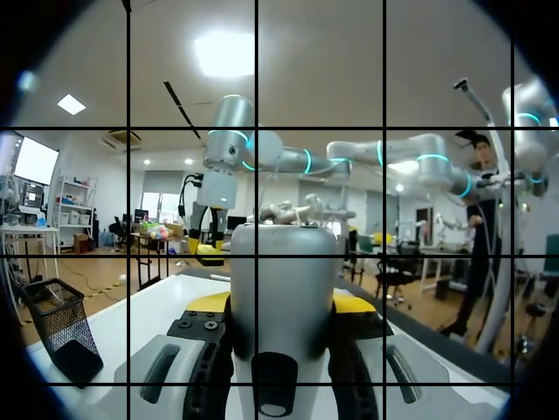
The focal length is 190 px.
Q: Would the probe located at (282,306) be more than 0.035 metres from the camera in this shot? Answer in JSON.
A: {"result": true}
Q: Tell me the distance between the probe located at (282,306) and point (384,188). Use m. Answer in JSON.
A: {"result_m": 5.44}
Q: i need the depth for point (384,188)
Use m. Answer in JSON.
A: {"result_m": 4.64}
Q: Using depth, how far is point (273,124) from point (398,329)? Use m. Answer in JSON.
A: {"result_m": 3.10}
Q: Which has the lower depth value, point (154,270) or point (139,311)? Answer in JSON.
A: {"result": "point (139,311)"}
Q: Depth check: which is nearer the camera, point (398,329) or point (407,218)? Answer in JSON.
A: {"result": "point (398,329)"}
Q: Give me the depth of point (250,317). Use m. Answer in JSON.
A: {"result_m": 0.07}
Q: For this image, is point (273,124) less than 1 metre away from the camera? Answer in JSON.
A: {"result": false}
